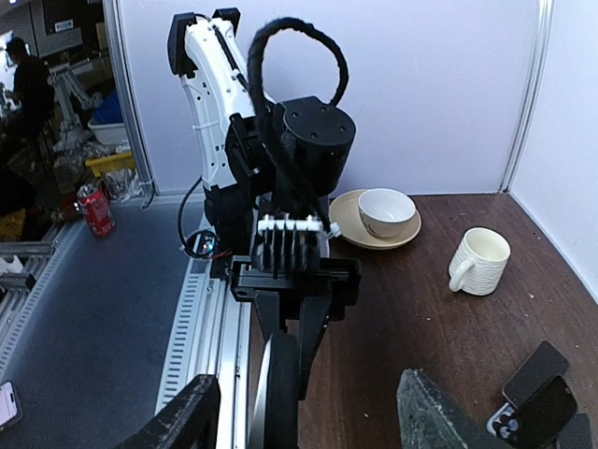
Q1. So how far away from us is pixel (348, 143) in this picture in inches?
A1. 8.9 inches

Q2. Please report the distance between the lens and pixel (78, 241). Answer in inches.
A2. 24.8 inches

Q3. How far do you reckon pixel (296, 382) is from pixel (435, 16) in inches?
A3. 29.3 inches

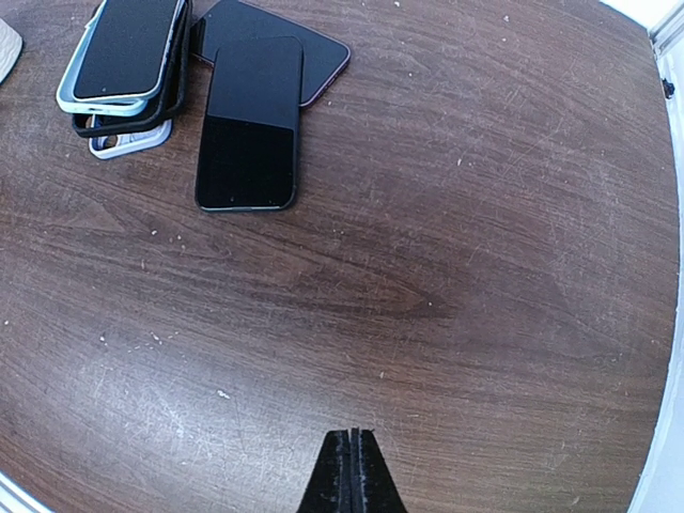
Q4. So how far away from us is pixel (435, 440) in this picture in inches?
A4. 8.6 inches

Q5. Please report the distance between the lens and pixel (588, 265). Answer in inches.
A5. 9.6 inches

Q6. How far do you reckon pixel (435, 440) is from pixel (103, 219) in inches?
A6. 11.6 inches

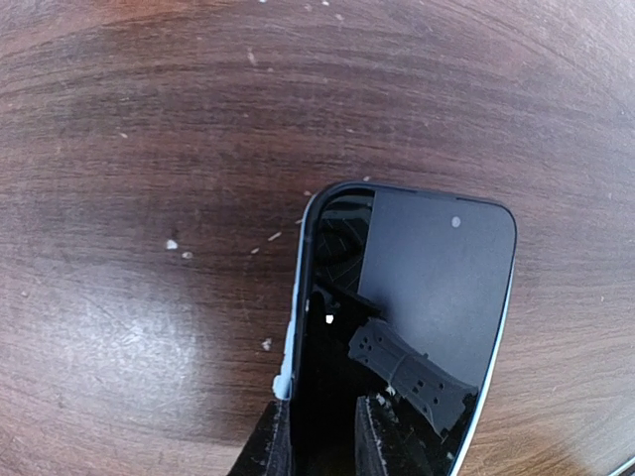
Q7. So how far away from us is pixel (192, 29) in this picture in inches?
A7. 3.7 inches

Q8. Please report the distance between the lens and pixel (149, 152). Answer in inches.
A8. 3.7 inches

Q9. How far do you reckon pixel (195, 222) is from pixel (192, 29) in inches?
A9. 2.6 inches

